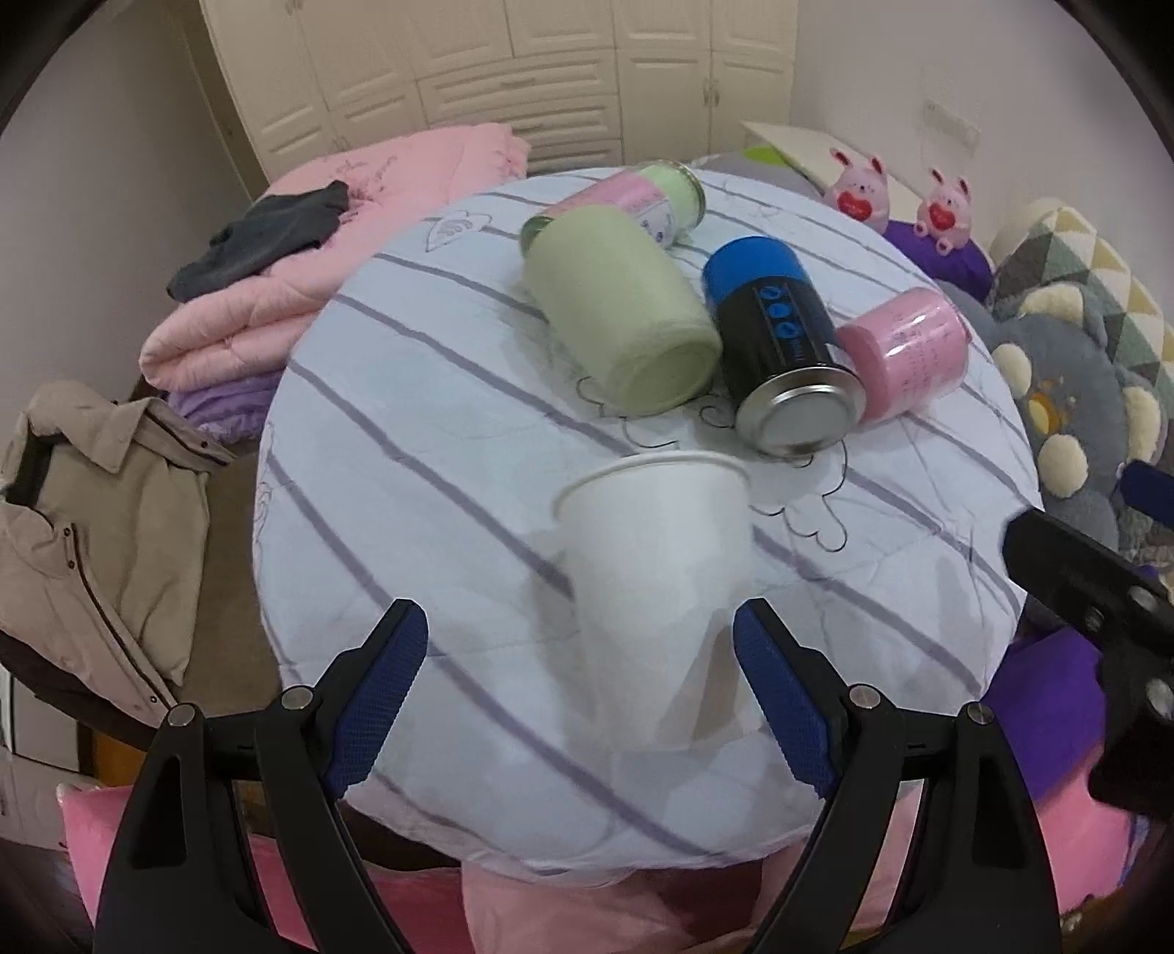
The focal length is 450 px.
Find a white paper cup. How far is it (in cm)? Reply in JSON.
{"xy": [657, 580], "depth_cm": 12.7}
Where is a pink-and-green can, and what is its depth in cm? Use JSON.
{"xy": [646, 195], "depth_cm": 25.3}
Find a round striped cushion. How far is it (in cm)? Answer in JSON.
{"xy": [411, 514], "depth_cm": 21.1}
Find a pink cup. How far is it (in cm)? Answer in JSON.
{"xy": [906, 353], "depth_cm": 17.4}
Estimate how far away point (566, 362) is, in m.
0.257
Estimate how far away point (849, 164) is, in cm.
47.9
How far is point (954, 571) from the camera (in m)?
0.165
